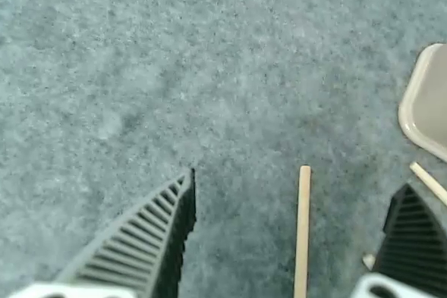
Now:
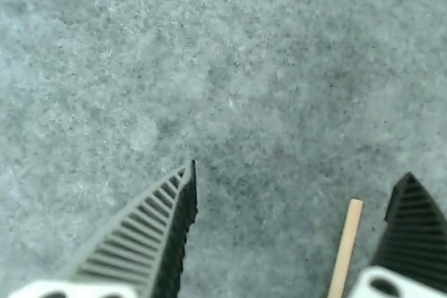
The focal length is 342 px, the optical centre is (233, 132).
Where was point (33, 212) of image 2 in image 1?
[15, 209]
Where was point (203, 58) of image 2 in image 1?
[156, 64]
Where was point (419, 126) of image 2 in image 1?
[346, 99]
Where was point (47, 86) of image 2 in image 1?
[24, 99]
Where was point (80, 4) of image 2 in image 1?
[50, 33]
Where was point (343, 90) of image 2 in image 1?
[277, 78]
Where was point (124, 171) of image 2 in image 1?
[95, 164]
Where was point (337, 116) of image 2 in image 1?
[275, 99]
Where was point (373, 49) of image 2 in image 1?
[296, 44]
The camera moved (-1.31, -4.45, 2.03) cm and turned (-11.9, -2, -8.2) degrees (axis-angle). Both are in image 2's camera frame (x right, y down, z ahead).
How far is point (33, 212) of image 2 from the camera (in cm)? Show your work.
Same point in image 1: (15, 209)
Lens distortion: small
Corrected for the turn = (15, 209) rotated by (11.9, 2, 8.2) degrees = (31, 106)
Parallax in y = 106 - 212 = -106 px
Pixels from centre = 106 - 132 = -26 px
Depth = (focal length * move down - pixels from centre * move ahead) / parallax = (342 * (-4.45) - (-26) * 2.03) / (-106) = (-1521.9 - (-52.78)) / (-106) = -1469.12 / (-106) = 13.9 cm
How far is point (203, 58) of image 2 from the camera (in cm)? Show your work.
Same point in image 1: (156, 64)
Lens distortion: small
Corrected for the turn = (156, 64) rotated by (11.9, 2, 8.2) degrees = (180, -24)
Parallax in y = -24 - 58 = -82 px
Pixels from centre = -24 - 132 = -156 px
Depth = (focal length * move down - pixels from centre * move ahead) / parallax = (342 * (-4.45) - (-156) * 2.03) / (-82) = (-1521.9 - (-316.68)) / (-82) = -1205.22 / (-82) = 14.7 cm
